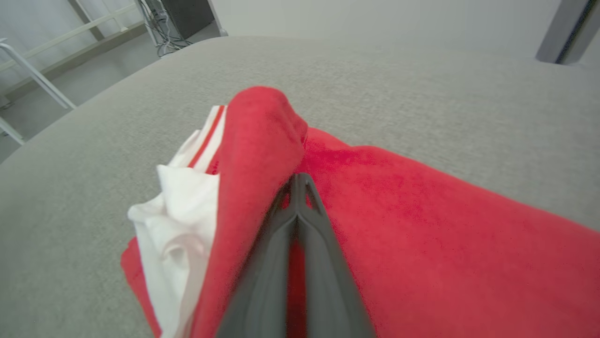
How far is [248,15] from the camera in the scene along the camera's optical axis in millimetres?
780

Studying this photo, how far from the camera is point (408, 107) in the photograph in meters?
0.192

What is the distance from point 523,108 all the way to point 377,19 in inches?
17.96

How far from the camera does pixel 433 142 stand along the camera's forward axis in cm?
16.1

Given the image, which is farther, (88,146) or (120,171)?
(88,146)

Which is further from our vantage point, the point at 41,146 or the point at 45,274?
the point at 41,146

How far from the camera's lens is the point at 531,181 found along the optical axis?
0.418 ft

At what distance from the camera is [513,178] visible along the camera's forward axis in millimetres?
130

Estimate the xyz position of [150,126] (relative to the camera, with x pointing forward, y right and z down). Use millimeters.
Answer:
(244, -159, -42)

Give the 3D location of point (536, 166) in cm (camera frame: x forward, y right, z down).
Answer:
(13.4, 14.5, 0.0)

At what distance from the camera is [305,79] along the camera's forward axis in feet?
0.835

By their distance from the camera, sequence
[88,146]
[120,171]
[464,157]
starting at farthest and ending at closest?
[88,146] > [120,171] > [464,157]

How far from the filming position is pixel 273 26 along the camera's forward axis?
73.3 centimetres

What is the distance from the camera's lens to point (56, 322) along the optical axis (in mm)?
122

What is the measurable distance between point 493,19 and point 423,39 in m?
0.124

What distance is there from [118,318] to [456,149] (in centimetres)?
22.6

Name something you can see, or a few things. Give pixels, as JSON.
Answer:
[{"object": "red cloth", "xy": [421, 226]}]

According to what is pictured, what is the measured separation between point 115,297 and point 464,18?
626mm
